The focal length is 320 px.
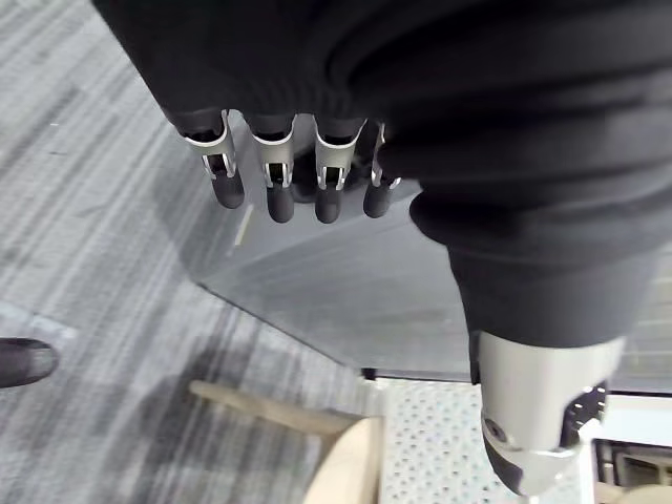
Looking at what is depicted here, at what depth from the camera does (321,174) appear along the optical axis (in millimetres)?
144

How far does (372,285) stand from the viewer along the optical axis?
19.41 inches

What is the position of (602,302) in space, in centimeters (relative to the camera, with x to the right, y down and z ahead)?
(5.0, 0.8, 6.1)

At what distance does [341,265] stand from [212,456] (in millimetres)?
469

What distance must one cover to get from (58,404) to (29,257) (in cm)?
22.8

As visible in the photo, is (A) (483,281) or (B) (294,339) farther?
(B) (294,339)

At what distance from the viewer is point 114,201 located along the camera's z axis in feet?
1.906

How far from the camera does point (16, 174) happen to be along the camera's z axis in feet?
1.612

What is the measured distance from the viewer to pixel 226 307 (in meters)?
0.691

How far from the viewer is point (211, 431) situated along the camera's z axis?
24.25 inches

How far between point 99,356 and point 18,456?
0.157 meters

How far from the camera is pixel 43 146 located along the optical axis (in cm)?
52.3

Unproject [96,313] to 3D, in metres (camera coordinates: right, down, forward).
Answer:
(-0.415, 0.087, 0.529)

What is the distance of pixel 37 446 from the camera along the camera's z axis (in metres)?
0.446

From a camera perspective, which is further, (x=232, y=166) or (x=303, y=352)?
(x=303, y=352)

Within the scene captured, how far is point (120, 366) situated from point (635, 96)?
2.225 feet

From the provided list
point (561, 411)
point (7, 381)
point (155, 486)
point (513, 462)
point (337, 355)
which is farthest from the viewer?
point (337, 355)

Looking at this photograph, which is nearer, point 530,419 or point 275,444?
point 530,419

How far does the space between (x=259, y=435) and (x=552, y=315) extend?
0.749 meters

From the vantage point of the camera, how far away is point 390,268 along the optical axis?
17.15 inches

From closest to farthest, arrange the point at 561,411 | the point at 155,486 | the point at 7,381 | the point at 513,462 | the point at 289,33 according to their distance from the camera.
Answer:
the point at 289,33 → the point at 561,411 → the point at 513,462 → the point at 7,381 → the point at 155,486

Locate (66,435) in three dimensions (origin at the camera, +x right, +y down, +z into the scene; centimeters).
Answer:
(-41.9, 26.2, 47.2)

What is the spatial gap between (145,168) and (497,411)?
0.727 metres
